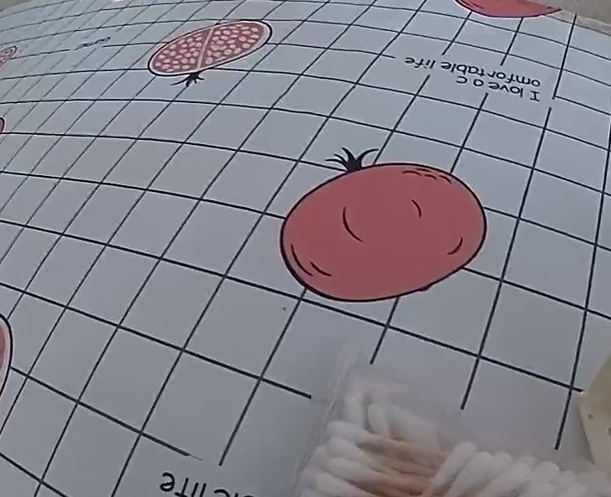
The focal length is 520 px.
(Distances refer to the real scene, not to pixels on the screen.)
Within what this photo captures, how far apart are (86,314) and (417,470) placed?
0.131 meters

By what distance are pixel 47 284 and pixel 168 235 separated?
0.178 feet

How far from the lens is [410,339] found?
0.149 meters

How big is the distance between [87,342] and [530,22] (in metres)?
0.280

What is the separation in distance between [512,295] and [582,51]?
0.593 ft

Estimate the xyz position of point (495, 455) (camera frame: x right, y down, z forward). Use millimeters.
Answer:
(39, 43, 96)

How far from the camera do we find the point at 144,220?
198mm

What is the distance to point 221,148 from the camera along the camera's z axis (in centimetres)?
21.7

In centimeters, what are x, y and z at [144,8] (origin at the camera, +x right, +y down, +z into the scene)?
(-12.6, -18.3, 34.4)

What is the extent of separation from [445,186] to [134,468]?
0.468 feet

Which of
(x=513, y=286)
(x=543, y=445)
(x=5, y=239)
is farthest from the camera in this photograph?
(x=5, y=239)

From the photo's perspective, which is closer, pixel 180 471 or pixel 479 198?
pixel 180 471

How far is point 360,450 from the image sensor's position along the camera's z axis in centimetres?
10.6

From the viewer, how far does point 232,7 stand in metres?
0.312

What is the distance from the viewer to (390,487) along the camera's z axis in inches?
3.87

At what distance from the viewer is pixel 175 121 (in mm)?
237

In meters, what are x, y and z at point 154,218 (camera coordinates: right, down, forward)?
(-0.059, -0.014, 0.198)

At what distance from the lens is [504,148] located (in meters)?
0.197

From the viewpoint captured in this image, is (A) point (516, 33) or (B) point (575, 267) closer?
(B) point (575, 267)

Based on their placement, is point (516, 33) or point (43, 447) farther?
point (516, 33)

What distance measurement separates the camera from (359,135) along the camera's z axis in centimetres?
21.1

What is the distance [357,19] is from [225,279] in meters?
0.186

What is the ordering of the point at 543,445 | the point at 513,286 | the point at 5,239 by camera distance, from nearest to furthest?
the point at 543,445, the point at 513,286, the point at 5,239
